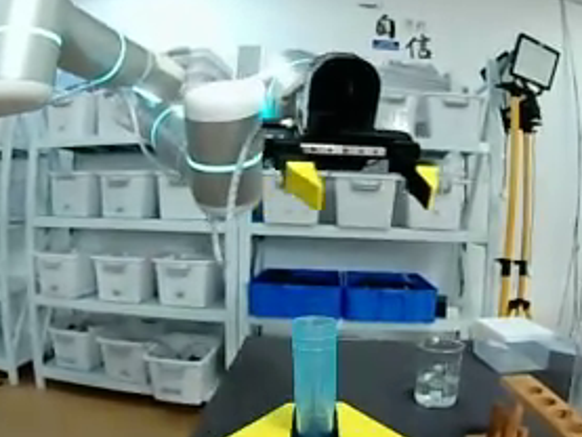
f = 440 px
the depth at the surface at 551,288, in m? The camera is 2.42 m from the surface at 551,288.
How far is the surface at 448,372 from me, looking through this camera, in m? 0.52 m, roughly.
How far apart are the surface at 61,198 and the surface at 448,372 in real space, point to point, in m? That's roughly 2.20 m.
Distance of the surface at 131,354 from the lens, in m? I'd say 2.02 m.
